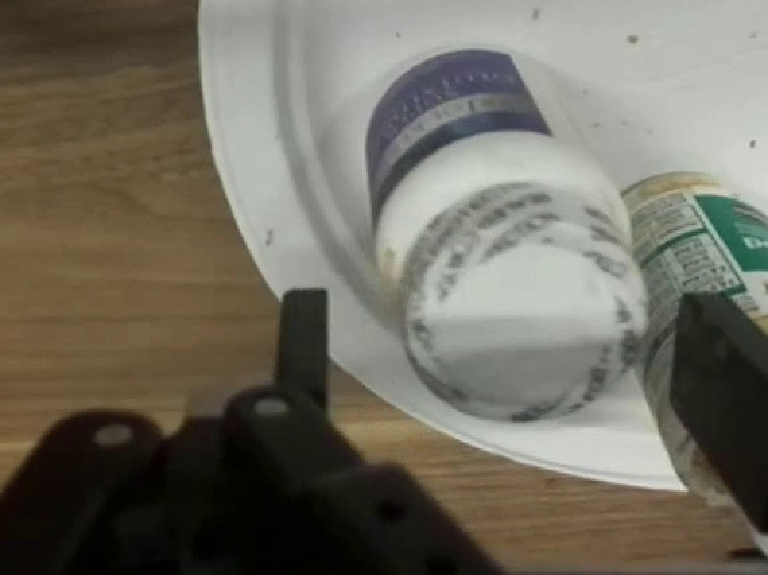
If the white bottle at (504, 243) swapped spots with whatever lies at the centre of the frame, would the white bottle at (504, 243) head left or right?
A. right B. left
B.
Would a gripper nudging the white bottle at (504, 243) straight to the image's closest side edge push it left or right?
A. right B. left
A.
